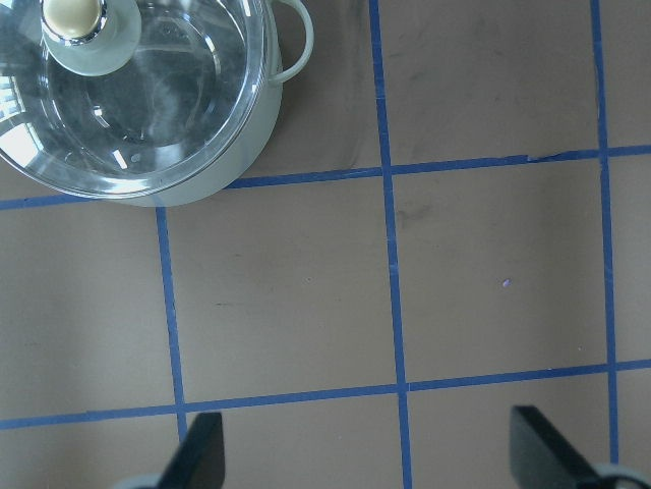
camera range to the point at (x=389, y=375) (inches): 20
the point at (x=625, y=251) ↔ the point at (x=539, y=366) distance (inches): 6
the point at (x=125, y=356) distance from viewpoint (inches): 20
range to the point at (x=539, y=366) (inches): 21
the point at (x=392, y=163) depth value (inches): 20
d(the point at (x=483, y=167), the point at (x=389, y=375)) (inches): 10
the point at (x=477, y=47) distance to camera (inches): 19
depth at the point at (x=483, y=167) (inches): 20
